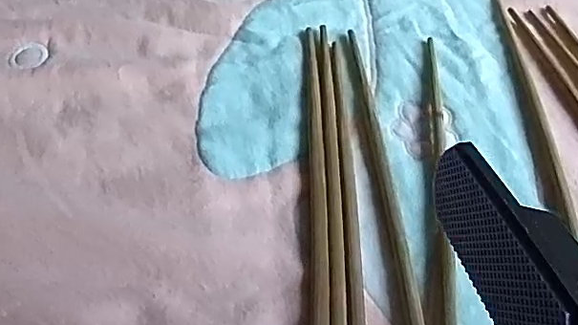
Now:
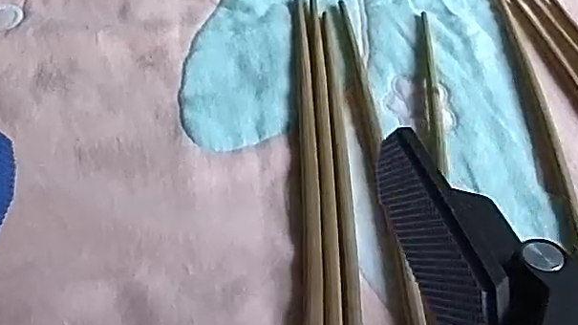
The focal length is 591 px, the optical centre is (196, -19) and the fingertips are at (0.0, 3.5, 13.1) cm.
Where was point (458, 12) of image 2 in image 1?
[463, 36]
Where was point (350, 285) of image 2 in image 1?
[355, 301]
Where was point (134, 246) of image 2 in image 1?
[153, 267]
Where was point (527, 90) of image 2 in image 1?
[530, 109]
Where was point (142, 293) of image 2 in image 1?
[162, 311]
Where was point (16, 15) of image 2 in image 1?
[42, 54]
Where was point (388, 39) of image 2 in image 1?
[395, 66]
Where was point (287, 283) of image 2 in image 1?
[296, 300]
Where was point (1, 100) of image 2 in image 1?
[29, 135]
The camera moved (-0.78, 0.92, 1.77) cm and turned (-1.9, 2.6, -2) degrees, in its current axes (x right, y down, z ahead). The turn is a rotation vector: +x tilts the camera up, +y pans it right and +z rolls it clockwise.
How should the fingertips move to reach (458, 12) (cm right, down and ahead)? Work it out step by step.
Match in image 1: (463, 36)
Lens distortion: too large to triangulate
Depth: about 33.5 cm
Right of the camera: about 15.9 cm
Down from the camera: about 1.9 cm
Offset = (right, down, depth) - fingertips = (15.9, 1.9, 33.5) - (0.0, 3.5, 13.1) = (15.9, -1.6, 20.4) cm
If I closed now, would that point be between the fingertips? no
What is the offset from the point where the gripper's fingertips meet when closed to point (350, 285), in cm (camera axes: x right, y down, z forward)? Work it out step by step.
Match in image 1: (355, 301)
Lens distortion: noticeable, but triangulation still works here
Corrected for the turn = (355, 301) rotated by (1.9, -2.6, 2) degrees = (314, 278)
Parallax in x = 314 - 350 = -36 px
Pixels from centre = 314 - 196 = 118 px
Depth = (focal length * move right - pixels from centre * move ahead) / parallax = (591 * (-0.78) - 118 * 1.77) / (-36) = (-460.98 - 208.86) / (-36) = -669.84 / (-36) = 18.6 cm
Right of the camera: about 5.5 cm
Down from the camera: about 10.8 cm
Offset = (right, down, depth) - fingertips = (5.5, 10.8, 18.6) - (0.0, 3.5, 13.1) = (5.5, 7.3, 5.5) cm
If I closed now, would that point be between the fingertips? no
